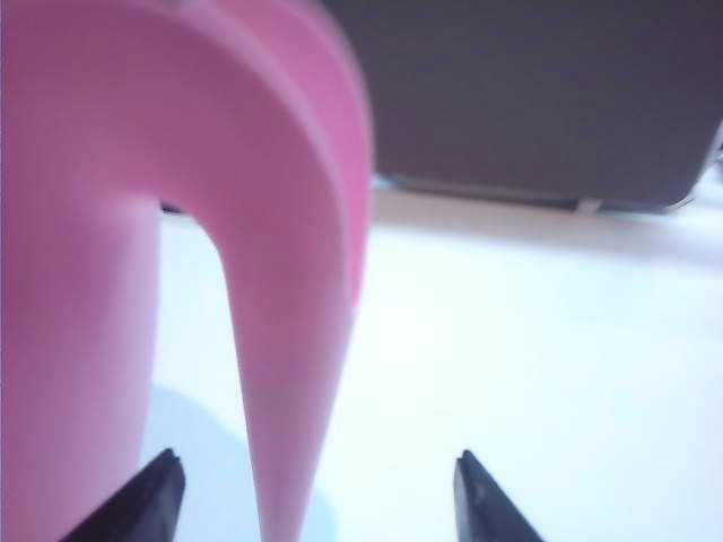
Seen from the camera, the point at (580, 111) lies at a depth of 0.543 m.
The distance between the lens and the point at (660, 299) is 0.458 m.
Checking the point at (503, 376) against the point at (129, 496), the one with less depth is the point at (129, 496).
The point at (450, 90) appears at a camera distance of 0.548 m.
